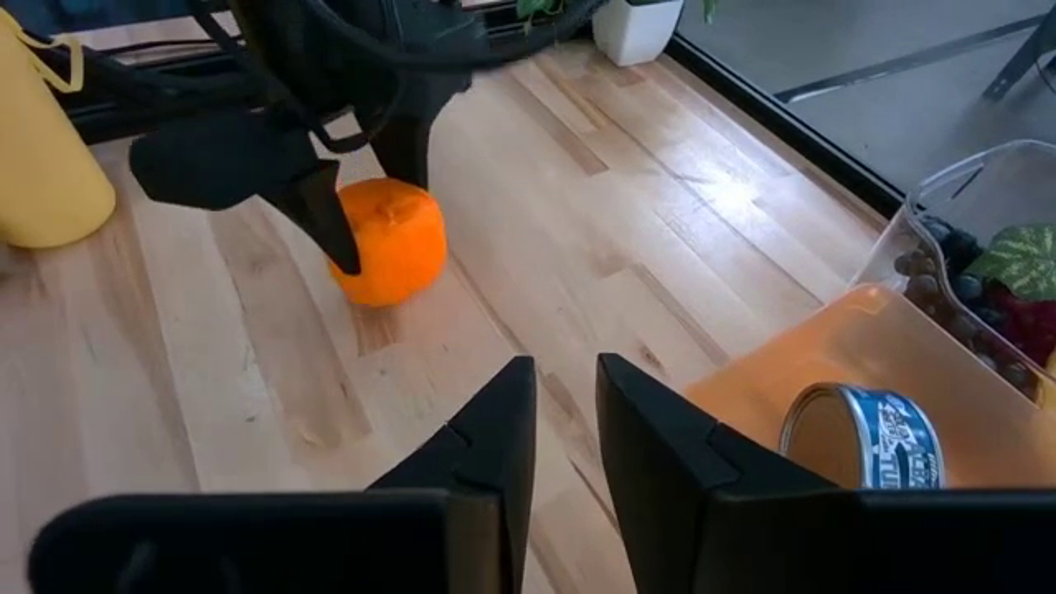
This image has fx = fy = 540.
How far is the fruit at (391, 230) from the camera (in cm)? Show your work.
Actual size ≈ 7.4 cm
Edge pixels: (383, 305), (397, 182)
Apparent size = √((397 − 383)² + (305 − 182)²) = 124 px
Depth = focal length × actual size ÷ apparent size = 540 × 7.4 ÷ 124 = 32.2 cm
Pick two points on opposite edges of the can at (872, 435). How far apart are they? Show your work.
Actual size ≈ 7.9 cm
Edge pixels: (781, 435), (936, 435)
Apparent size = 936 − 781 = 155 px
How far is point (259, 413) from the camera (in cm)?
29.6
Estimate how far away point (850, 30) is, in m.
2.733
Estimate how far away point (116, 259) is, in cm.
35.1
